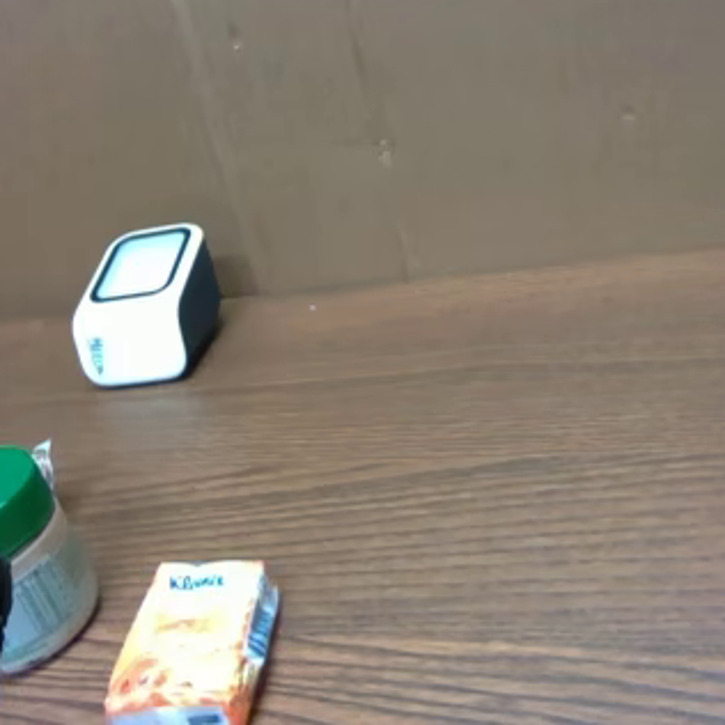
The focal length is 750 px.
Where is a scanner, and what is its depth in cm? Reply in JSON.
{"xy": [147, 308], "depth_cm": 55.9}
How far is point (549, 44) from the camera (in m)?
0.549
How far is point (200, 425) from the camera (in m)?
0.509
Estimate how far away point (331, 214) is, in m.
0.652
